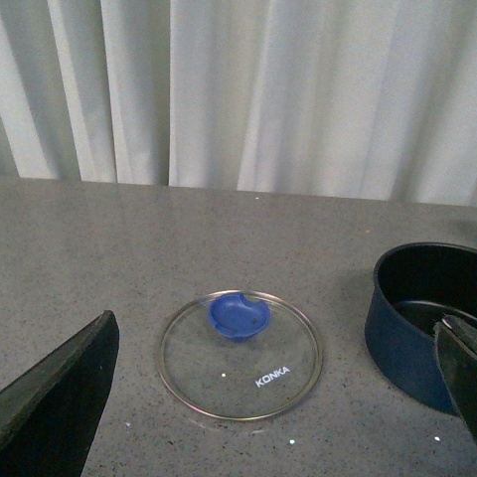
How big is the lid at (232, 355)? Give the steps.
Real span: about 16.5 cm
Edges: (159, 355), (322, 355)
Span in pixels = 322 - 159 = 163 px
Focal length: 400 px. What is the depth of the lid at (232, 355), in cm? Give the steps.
Distance = focal length * real span / span in pixels = 400 * 16.5 / 163 = 40.5 cm
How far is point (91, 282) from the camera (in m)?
0.501
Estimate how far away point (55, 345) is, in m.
0.410
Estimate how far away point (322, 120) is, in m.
0.670
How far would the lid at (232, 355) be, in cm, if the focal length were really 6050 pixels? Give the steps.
Distance = focal length * real span / span in pixels = 6050 * 16.5 / 163 = 612.4 cm
